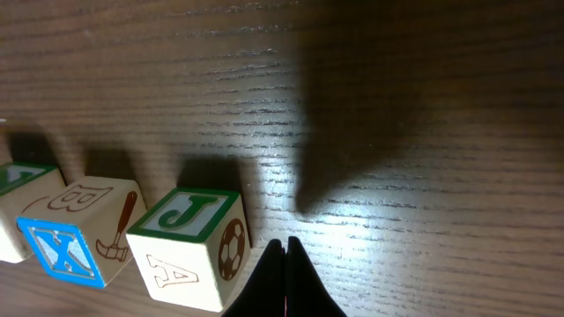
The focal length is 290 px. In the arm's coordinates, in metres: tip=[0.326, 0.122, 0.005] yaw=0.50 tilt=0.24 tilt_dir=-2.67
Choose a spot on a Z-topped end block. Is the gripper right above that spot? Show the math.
Z-topped end block: at (30, 180)
Where the gripper would land: (289, 229)
Offset right in the image ~ -0.109 m
Offset up in the image ~ 0.014 m
Image right, in the arm's axes = (cos(yaw), sin(yaw)) = (cos(0.50), sin(0.50)) = (0.878, 0.479)
Image up, in the arm's axes = (-sin(yaw), cos(yaw)) = (-0.479, 0.878)
Move = offset right * image right + offset up * image up = -0.109 * (0.878, 0.479) + 0.014 * (-0.479, 0.878) = (-0.102, -0.040) m
Goal = tip + move = (0.326, 0.122) + (-0.102, -0.040) = (0.224, 0.082) m
Length of the move = sqrt((-0.102)**2 + (-0.040)**2) = 0.110 m
Lined up (within 0.02 m)? 0.110 >= 0.02, so no
